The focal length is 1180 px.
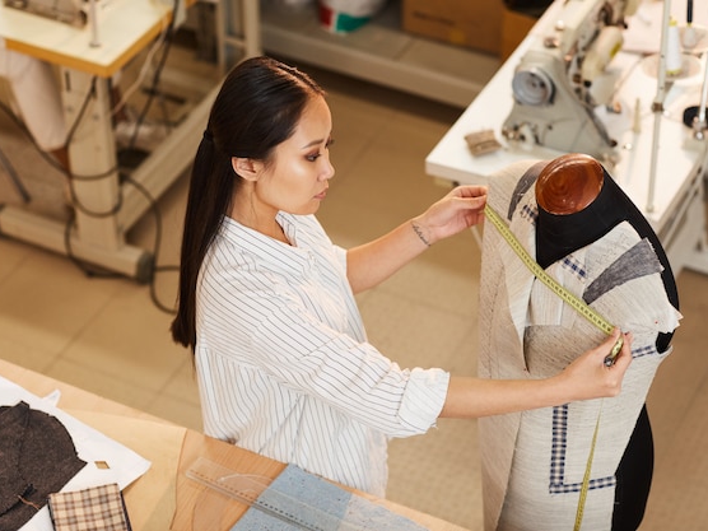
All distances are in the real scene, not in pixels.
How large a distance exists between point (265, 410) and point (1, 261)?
2.02 metres

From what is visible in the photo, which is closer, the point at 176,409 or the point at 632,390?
the point at 632,390

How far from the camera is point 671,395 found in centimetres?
329

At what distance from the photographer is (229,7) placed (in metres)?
4.24

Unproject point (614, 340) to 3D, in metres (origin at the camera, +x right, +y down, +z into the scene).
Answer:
(0.37, 0.11, 1.67)

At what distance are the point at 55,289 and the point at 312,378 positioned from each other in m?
2.04

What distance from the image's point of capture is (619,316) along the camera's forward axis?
5.54ft

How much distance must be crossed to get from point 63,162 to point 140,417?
1.78 meters

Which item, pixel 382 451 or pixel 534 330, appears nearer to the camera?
pixel 534 330

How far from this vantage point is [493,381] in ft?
5.87

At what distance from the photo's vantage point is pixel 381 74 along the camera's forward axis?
4343mm

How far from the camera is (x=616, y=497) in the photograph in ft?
6.48

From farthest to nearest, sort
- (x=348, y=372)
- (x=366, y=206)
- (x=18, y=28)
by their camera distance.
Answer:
1. (x=366, y=206)
2. (x=18, y=28)
3. (x=348, y=372)

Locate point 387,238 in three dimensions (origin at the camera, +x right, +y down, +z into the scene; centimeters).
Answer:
(6, -5, 220)

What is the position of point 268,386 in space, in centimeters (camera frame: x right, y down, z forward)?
(-14, 20, 197)

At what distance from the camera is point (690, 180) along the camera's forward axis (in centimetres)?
284

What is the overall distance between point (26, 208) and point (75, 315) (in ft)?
1.83

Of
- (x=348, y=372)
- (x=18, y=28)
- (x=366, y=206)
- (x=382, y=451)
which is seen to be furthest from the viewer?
(x=366, y=206)

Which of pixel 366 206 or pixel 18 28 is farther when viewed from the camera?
pixel 366 206

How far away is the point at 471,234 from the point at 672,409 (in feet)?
3.03

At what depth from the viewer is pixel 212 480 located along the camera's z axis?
6.66 feet

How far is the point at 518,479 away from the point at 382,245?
0.50 meters

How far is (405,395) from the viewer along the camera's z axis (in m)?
1.79
